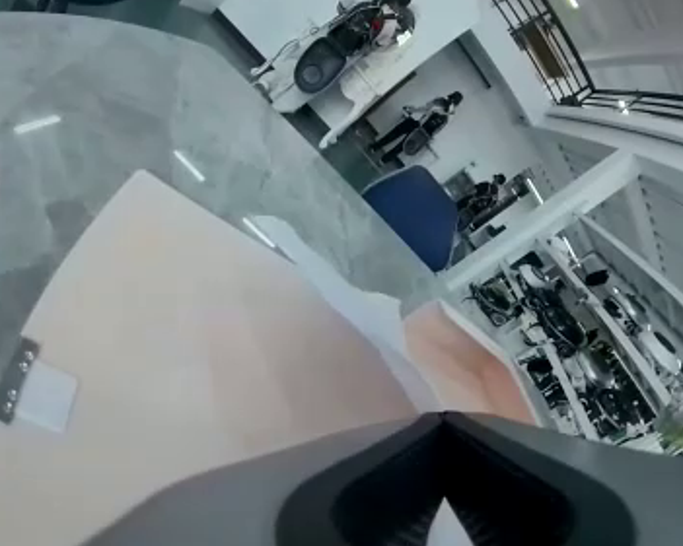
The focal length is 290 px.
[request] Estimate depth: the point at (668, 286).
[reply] roughly 1.009 metres
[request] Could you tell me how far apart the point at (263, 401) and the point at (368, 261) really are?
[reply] roughly 0.258 metres
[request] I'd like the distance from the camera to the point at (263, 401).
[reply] roughly 0.178 metres
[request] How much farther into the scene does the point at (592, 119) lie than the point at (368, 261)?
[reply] roughly 1.965 metres
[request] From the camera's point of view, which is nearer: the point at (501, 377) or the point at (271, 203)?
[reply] the point at (271, 203)
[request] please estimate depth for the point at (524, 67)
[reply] roughly 3.158 metres
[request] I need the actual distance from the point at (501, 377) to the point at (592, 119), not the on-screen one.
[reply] roughly 3.851 metres
